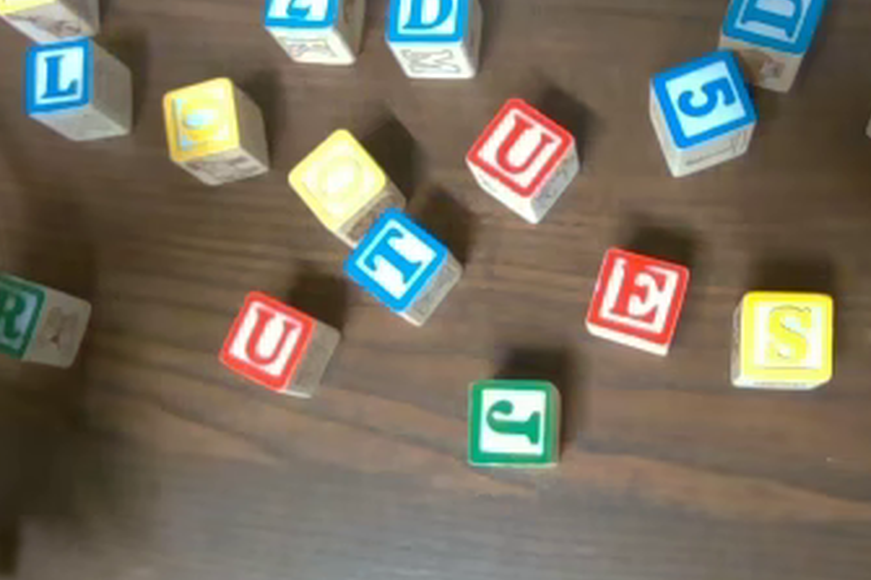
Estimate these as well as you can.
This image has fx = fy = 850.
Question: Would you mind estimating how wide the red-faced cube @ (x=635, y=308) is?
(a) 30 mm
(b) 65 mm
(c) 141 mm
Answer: (a) 30 mm

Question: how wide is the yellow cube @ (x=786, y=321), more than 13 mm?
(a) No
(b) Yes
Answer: (b) Yes

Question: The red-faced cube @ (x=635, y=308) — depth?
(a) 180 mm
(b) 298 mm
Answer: (b) 298 mm

